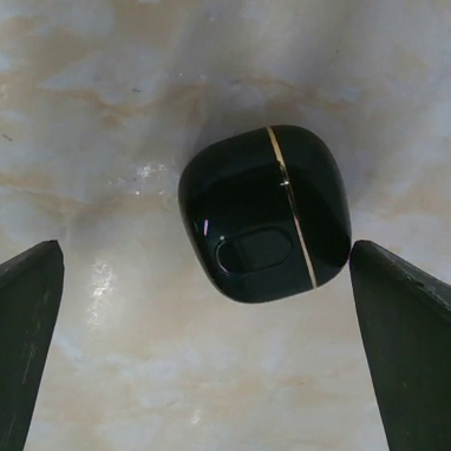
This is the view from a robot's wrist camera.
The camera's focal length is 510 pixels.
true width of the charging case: 4.3 centimetres
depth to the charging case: 13.4 centimetres
